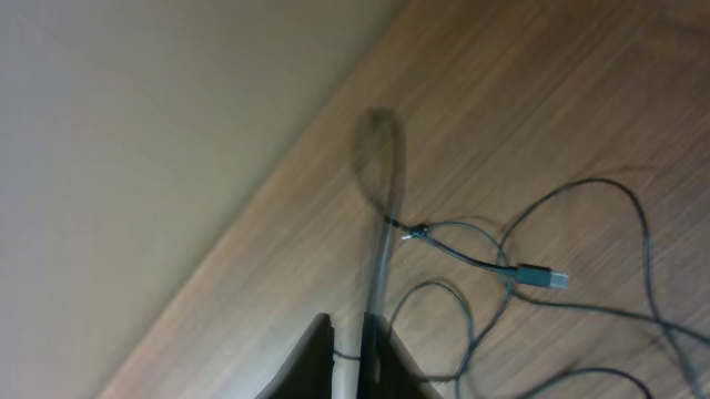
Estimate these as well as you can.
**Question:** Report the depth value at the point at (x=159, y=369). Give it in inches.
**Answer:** 22.8 in.

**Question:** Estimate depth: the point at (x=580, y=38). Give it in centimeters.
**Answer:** 39.1 cm.

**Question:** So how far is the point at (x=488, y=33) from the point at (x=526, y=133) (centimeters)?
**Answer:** 14.6 cm.

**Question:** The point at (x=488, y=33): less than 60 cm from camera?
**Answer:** Yes.

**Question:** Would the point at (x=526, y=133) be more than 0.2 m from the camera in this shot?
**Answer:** Yes.

